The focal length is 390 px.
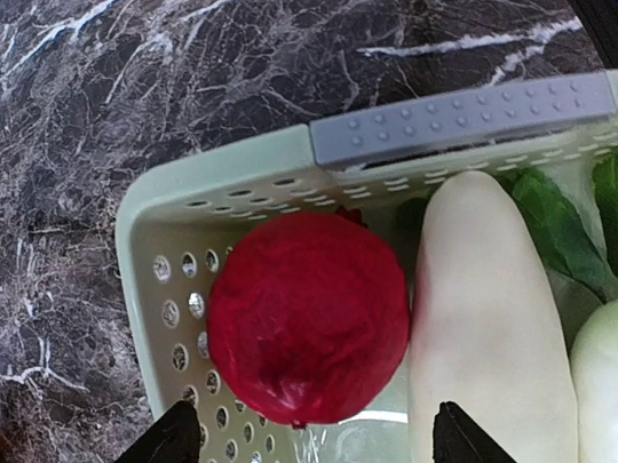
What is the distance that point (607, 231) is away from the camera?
130 millimetres

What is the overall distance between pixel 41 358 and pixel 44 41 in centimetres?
24.1

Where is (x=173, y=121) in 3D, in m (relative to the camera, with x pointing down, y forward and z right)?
(-0.060, 0.200, -0.074)

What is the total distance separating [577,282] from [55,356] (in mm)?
313

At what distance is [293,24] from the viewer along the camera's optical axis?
18.2 centimetres

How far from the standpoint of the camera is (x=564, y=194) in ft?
0.47

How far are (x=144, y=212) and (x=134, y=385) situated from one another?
153mm

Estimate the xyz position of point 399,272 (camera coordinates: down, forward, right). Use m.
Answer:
(0.014, 0.126, 0.030)

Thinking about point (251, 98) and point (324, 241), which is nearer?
point (324, 241)

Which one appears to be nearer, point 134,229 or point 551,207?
point 134,229

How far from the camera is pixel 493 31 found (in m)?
0.16

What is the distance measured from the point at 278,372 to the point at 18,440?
32.7 centimetres

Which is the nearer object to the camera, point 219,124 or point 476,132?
point 476,132

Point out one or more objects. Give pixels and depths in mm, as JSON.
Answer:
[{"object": "red apple", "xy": [307, 330], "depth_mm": 108}]

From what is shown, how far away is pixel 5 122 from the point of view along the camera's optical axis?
0.24 m

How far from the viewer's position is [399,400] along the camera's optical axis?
167 millimetres

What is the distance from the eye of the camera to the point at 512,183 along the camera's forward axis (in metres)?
0.14

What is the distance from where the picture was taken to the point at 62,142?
0.732 feet
